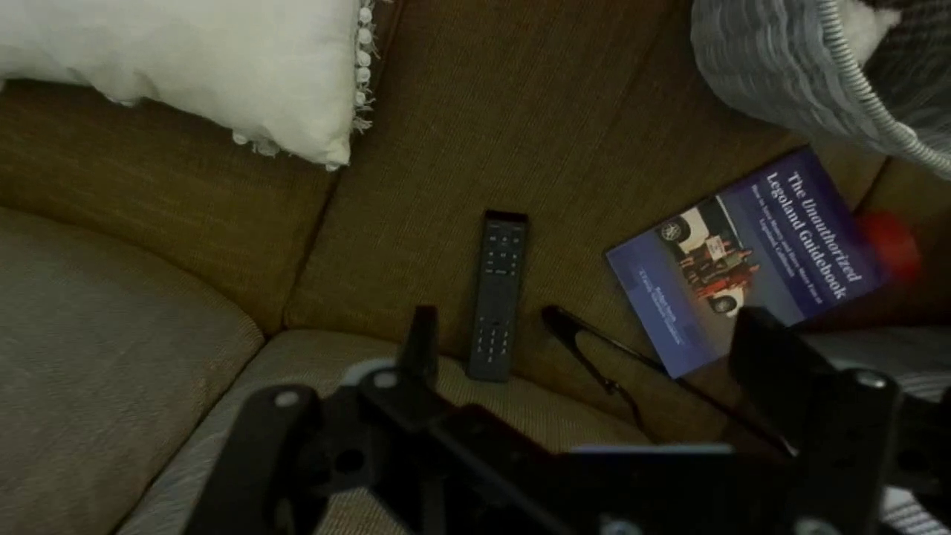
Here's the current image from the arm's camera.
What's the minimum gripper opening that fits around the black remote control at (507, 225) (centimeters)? About 4.2 cm across.
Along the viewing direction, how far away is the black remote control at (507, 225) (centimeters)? Roughly 57.4 cm.
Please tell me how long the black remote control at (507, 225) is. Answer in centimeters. around 17.9 cm
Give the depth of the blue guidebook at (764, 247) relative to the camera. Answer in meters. 0.557 m, roughly.
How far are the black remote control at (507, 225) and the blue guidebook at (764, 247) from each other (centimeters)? Estimated: 26.3 cm.
